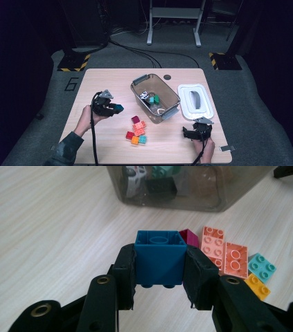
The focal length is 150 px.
(1) Depth to the blue block seen at (159, 256), please. A rough figure will do.
Solution: 9 centimetres
(2) Which lies at the greater depth: the point at (258, 178) or the point at (220, 211)?
Solution: The point at (220, 211)
(3) How much more distant from the viewpoint is the point at (16, 230) than the point at (28, 298)? A rough figure will do.
Solution: 4 centimetres
(4) Judge whether the point at (286, 263) lies more than 10 centimetres away from the camera. Yes or no?
Solution: Yes
(5) Now find how far the point at (220, 211) is from the blue block seen at (159, 256). A rough figure will do.
Solution: 21 centimetres
(6) Let me know the depth of the point at (142, 176). A rough figure will do.
Solution: 19 centimetres
(7) depth from camera for the point at (216, 225)
A rough figure will do.
Solution: 25 centimetres
